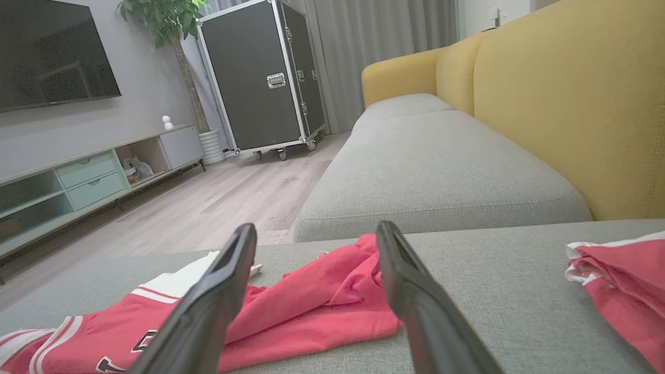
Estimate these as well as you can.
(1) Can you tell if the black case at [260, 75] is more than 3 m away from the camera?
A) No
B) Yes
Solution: A)
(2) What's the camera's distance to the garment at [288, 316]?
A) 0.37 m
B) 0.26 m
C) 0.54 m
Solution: B)
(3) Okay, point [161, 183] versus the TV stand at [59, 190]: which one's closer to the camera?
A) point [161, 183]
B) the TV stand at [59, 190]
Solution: B)
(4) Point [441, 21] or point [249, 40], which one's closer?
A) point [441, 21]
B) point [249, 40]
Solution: B)
